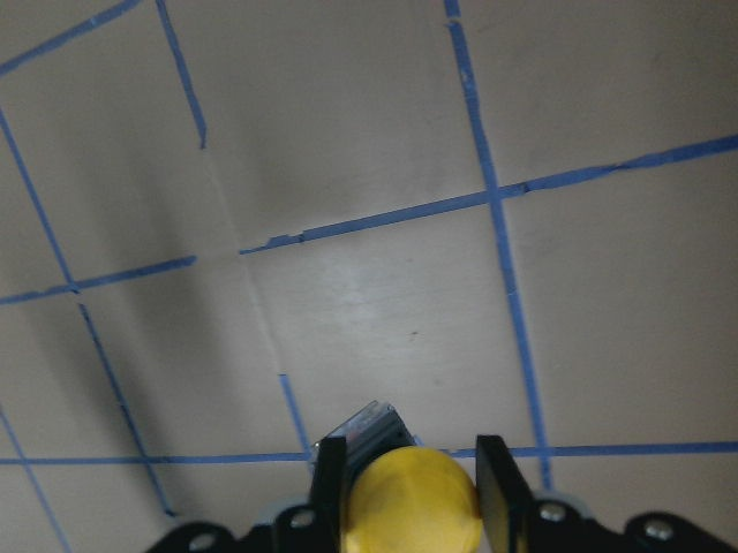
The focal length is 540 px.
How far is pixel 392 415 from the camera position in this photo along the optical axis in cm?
19.7

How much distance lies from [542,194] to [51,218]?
522 millimetres

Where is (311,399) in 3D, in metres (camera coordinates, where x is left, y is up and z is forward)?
(0.061, -0.126, 0.555)

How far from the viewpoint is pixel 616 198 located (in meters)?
0.398

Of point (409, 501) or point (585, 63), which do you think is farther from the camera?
point (585, 63)

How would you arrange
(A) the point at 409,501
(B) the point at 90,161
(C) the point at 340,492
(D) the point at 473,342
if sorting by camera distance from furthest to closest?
(B) the point at 90,161, (D) the point at 473,342, (A) the point at 409,501, (C) the point at 340,492

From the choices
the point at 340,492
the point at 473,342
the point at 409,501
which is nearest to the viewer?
the point at 340,492

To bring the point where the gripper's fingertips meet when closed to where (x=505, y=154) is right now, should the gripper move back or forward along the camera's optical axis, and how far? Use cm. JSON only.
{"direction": "forward", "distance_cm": 25.3}

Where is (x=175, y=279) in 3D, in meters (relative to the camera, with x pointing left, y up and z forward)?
(0.205, -0.001, 0.564)

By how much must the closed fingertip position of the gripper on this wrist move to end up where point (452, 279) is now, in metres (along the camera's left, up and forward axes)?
(-0.059, 0.057, 0.301)

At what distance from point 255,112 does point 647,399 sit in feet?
1.355

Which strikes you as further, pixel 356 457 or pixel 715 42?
pixel 715 42

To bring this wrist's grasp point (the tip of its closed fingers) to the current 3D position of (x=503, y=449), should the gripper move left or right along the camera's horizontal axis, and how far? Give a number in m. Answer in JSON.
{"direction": "right", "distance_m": 0.024}

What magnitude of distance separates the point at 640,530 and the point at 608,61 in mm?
352

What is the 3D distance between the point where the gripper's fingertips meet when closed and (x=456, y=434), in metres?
0.371

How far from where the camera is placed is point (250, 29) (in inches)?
17.65

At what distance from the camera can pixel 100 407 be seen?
670 mm

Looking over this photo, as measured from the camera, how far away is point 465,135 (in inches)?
16.50

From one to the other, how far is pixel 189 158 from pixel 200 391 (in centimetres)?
26.0

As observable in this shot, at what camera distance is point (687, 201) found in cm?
38.3

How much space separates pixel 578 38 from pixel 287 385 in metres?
0.408

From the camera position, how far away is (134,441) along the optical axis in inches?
26.38

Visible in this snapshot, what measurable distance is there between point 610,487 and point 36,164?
663 millimetres

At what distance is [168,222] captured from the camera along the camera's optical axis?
544 mm

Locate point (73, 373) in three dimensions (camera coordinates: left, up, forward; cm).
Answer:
(37.2, -12.0, 66.8)

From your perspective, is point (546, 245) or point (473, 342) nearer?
point (546, 245)

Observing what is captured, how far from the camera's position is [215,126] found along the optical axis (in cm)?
49.1
